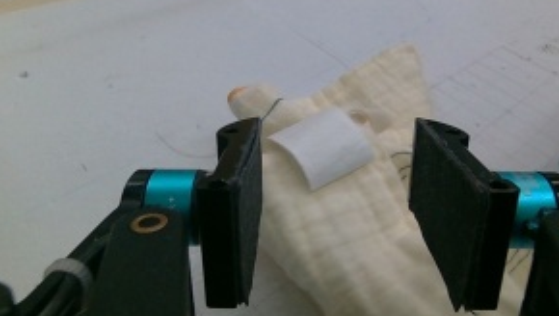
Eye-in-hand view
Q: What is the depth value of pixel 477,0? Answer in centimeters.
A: 40 centimeters.
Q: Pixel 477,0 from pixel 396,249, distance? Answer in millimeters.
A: Roughly 336 millimeters.
